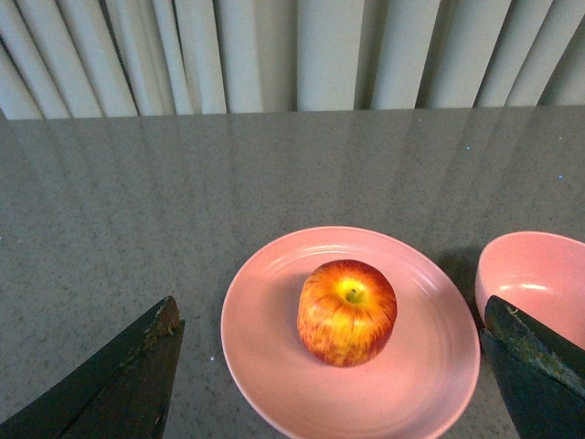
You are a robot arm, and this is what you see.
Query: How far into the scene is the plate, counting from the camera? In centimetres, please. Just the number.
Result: 27.6
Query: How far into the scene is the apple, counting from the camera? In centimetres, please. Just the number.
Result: 23.4
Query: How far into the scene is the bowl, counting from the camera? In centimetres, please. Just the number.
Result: 32.8
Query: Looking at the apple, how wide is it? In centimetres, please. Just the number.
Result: 6.6
